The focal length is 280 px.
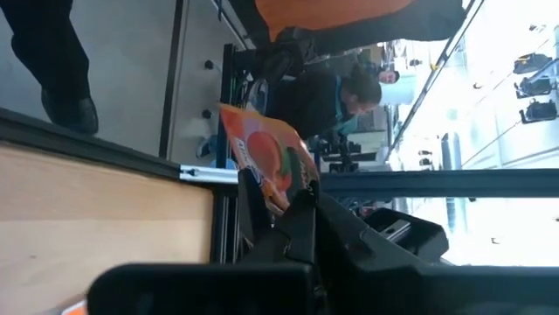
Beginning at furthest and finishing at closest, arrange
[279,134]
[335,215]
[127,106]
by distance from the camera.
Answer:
[127,106]
[279,134]
[335,215]

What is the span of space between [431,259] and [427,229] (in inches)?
0.80

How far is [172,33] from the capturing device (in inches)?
67.31

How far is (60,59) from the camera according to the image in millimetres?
508

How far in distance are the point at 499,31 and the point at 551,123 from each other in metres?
1.188

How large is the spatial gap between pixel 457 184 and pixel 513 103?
3670mm

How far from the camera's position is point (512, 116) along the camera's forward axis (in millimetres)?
3169

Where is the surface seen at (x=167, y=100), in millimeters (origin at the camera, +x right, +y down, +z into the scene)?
(-633, -326, 1615)

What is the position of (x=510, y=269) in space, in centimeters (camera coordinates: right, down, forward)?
(2.9, 1.4, 3.5)

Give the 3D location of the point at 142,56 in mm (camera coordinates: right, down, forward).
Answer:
(-694, -517, 1445)

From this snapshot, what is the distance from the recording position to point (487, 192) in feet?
1.323

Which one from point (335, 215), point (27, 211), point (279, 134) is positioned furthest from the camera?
point (27, 211)

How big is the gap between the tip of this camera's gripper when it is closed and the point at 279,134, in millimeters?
47

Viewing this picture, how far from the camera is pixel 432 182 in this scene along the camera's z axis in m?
0.431

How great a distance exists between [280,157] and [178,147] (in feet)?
5.478

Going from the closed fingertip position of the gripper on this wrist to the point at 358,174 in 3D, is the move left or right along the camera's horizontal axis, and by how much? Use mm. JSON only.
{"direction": "right", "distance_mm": 121}

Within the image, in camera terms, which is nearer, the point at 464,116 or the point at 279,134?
the point at 279,134

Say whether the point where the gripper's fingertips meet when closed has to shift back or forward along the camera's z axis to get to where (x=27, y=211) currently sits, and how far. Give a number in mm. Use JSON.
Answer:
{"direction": "forward", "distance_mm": 104}

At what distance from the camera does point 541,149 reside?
2.926 m

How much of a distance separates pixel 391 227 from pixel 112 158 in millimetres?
277

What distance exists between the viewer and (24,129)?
8.41 inches

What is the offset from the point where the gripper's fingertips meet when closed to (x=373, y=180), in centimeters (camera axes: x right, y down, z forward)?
(14.3, 1.9, 34.8)

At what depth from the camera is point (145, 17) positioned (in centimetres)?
148.8

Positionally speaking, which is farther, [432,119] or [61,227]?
[432,119]

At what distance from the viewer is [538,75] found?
2.927 metres

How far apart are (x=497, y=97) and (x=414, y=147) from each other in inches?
41.90

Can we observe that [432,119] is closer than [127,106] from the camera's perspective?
No
